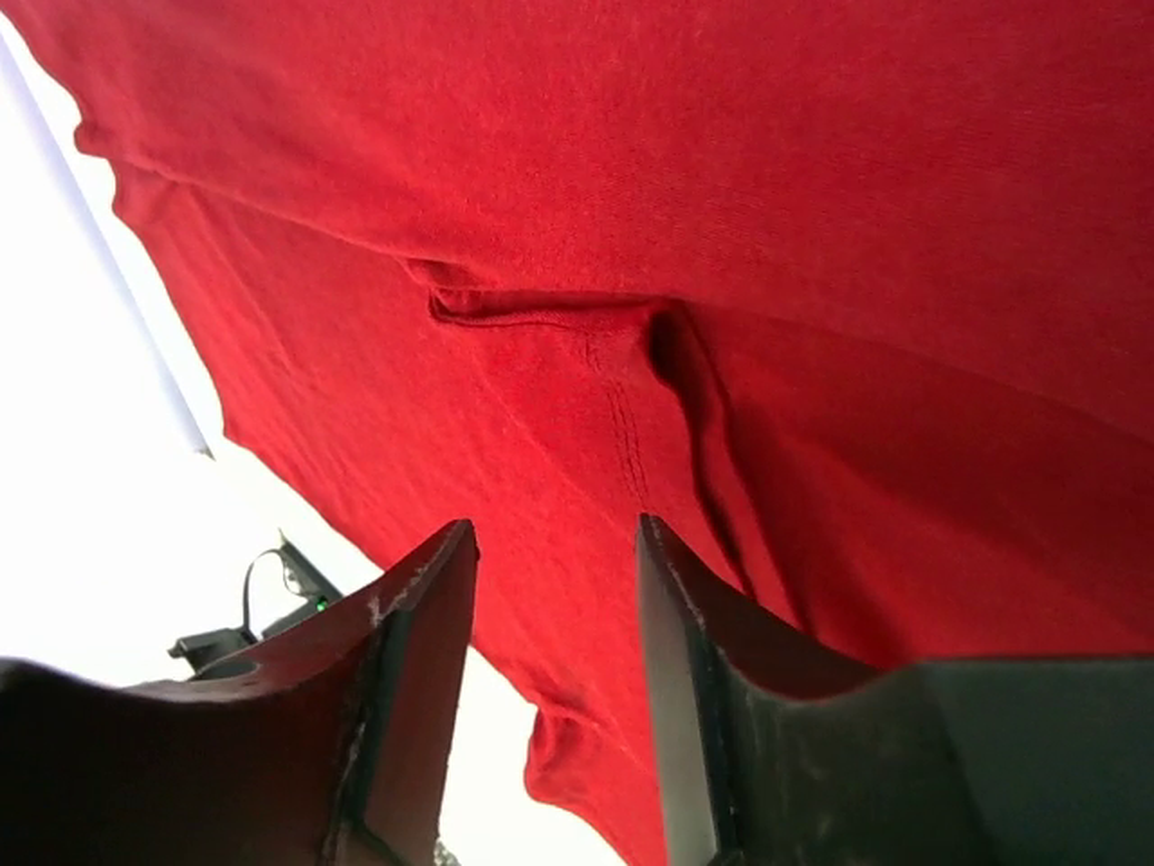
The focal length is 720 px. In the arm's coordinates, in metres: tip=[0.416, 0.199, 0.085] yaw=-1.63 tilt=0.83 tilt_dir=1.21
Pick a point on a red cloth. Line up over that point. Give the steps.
Red cloth: pixel (722, 271)
Spot straight below the gripper: (686, 442)
Gap right in the picture ~ 0.002 m
Gap up in the picture ~ 0.044 m
Picture right, in the arm's axes = (cos(yaw), sin(yaw)) = (cos(-1.63), sin(-1.63)) = (-0.059, -0.998)
Picture up, in the arm's axes = (-sin(yaw), cos(yaw)) = (0.998, -0.059)
Move = gap right * picture right + gap up * picture up = 0.002 * (-0.059, -0.998) + 0.044 * (0.998, -0.059) = (0.044, -0.005) m
New position = tip + move = (0.416, 0.199) + (0.044, -0.005) = (0.460, 0.194) m
Length of the move = sqrt(0.044**2 + (-0.005)**2) = 0.044 m
Already lined up (within 0.02 m)? 0.044 >= 0.02, so no
